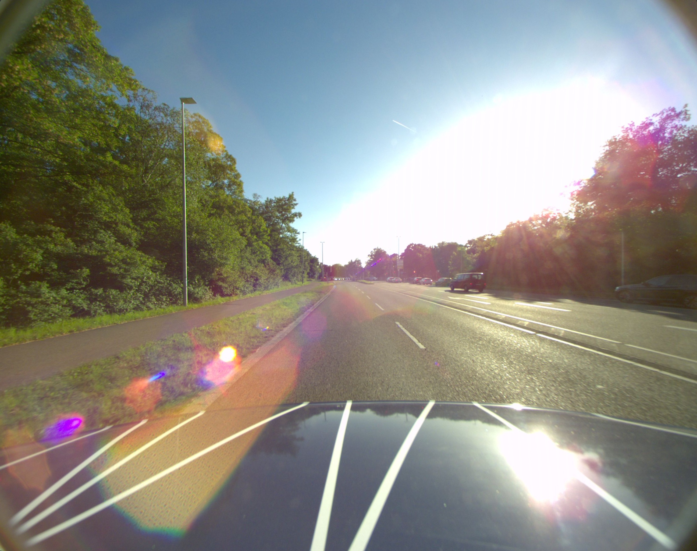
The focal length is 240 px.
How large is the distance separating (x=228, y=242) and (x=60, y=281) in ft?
25.5

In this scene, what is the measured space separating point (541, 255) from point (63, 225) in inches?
1670

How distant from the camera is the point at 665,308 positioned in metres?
12.7

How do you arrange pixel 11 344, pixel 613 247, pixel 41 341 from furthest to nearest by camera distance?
pixel 613 247
pixel 41 341
pixel 11 344

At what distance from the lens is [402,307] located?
12846 millimetres

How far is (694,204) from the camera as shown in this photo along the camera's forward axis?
73.1 ft

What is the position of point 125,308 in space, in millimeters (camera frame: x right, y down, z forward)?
(-8515, 1167, 9277)

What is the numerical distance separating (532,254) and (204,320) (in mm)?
42740

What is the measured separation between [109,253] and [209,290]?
6.34 m

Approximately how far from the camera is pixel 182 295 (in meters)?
11.8

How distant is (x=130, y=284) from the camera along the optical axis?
31.9 feet

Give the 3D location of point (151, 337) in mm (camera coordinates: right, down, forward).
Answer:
(-5839, 1736, 7203)

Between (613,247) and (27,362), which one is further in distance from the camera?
(613,247)

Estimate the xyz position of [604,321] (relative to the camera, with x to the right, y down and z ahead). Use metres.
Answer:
(8.65, 1.47, 8.33)

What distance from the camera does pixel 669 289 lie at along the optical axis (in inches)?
487

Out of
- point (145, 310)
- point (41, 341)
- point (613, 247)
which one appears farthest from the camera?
point (613, 247)

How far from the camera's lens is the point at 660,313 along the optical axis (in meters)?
10.5

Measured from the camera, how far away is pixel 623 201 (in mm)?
21112

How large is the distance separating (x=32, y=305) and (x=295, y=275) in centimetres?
3542

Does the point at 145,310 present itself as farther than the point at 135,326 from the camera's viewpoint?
Yes

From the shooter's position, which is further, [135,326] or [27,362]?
[135,326]

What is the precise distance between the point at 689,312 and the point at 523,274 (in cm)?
2548

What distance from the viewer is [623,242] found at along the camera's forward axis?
22.0m
